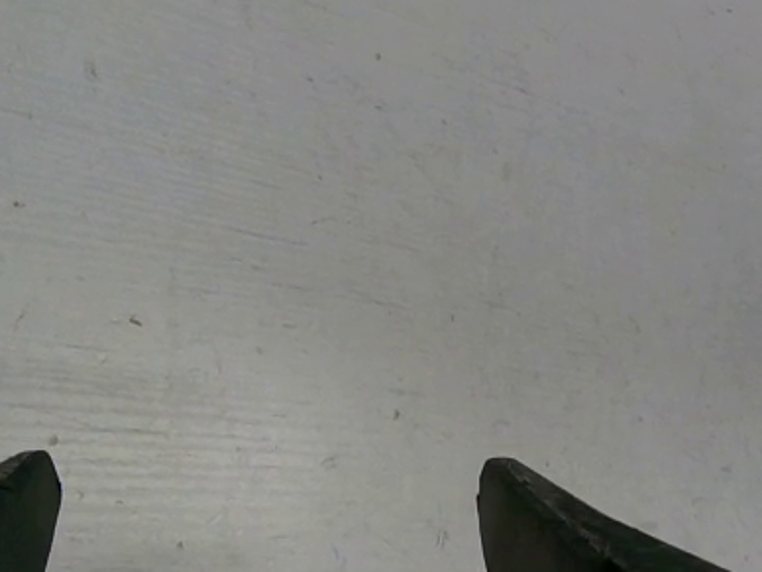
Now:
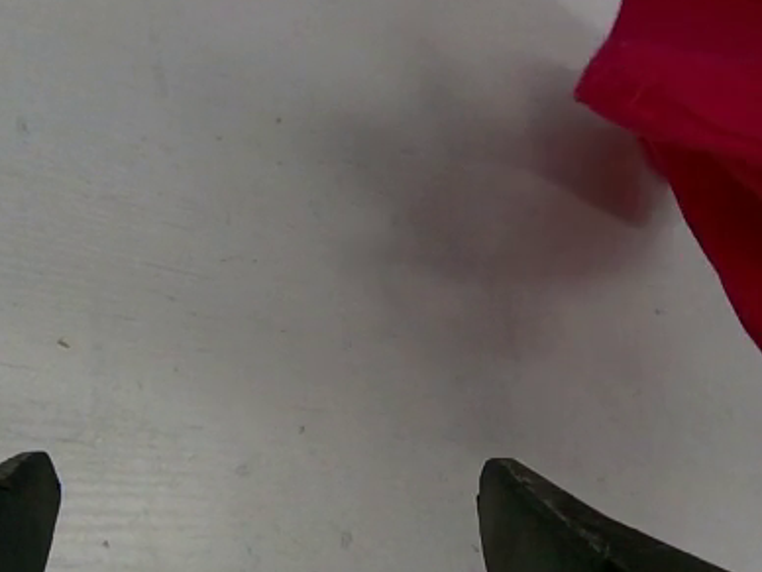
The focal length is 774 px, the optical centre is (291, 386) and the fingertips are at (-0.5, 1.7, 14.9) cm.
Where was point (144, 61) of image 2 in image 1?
out of view
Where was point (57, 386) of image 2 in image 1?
[128, 369]
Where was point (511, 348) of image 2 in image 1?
[631, 320]
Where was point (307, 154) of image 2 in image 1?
[409, 97]
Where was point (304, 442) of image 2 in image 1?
[399, 429]
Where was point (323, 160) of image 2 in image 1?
[428, 103]
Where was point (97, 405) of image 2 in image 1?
[171, 391]
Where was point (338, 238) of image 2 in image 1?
[444, 196]
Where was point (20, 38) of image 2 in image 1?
out of view
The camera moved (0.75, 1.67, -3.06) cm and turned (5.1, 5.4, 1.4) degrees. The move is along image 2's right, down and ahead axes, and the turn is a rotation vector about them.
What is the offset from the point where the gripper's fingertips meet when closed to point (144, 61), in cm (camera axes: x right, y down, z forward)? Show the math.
Match in image 1: out of view, so can't triangulate
Depth ≈ 30.7 cm
Right of the camera = (x - centre x) × depth / focal length = (144 - 291) × 30.7 / 774 = -5.8 cm
Down from the camera = (y - centre y) × depth / focal length = (61 - 386) × 30.7 / 774 = -12.9 cm
Offset = (right, down, depth) - fingertips = (-5.8, -12.9, 30.7) - (-0.5, 1.7, 14.9) = (-5.3, -14.6, 15.8) cm
If I closed now, would that point be between the fingertips? no
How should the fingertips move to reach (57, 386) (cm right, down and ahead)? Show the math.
Match in image 1: (128, 369)
Lens distortion: small
Without the rotation = (128, 369) rotated by (-5.1, -5.4, -1.4) degrees = (50, 443)
Shift in y = 443 - 386 = 57 px
Pixels from centre = 443 - 386 = 57 px
Depth = (focal length × move down - pixels from centre × move ahead) / shift = (774 × 1.67 - 57 × (-3.06)) / 57 = (1292.58 - (-174.42)) / 57 = 1467 / 57 = 25.7 cm
Right of the camera = (x - centre x) × depth / focal length = (57 - 291) × 25.7 / 774 = -7.8 cm
Down from the camera = (y - centre y) × depth / focal length = (386 - 386) × 25.7 / 774 = 0.0 cm
Offset = (right, down, depth) - fingertips = (-7.8, 0.0, 25.7) - (-0.5, 1.7, 14.9) = (-7.3, -1.7, 10.8) cm
If I closed now, would that point be between the fingertips? no
